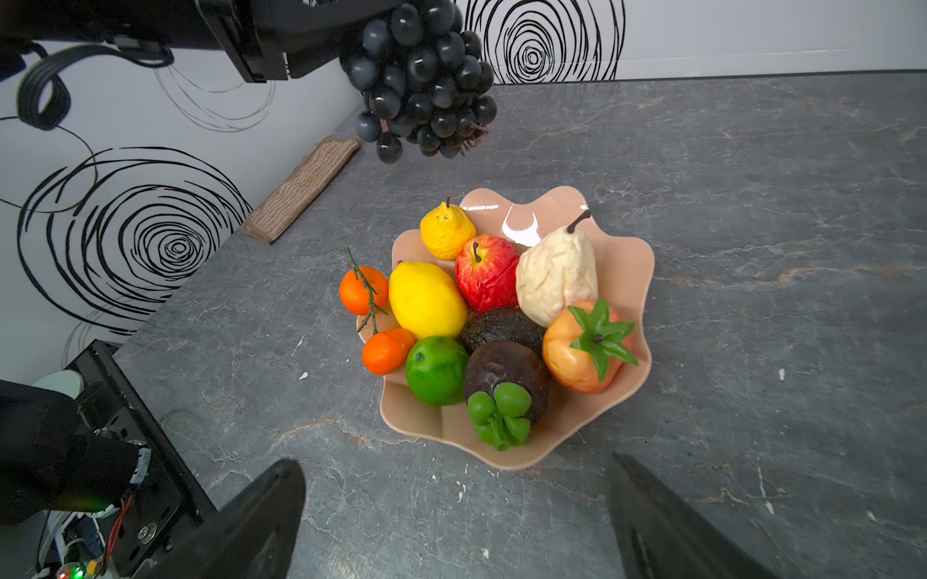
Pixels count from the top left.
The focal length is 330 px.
Q: Would it be wrong to deny that the green calyx at [585, 344] is to the right of the lime at [435, 371], from the camera's perspective?
A: yes
Q: Would a coin placed midway between the lime at [435, 371] and the green calyx at [585, 344] be on the right of the green calyx at [585, 344] in the photo?
A: no
Q: Taking the top-left corner as the origin, which would have the minimum y pixel coordinate, the lime at [435, 371] or the small yellow fruit at [447, 230]?
A: the small yellow fruit
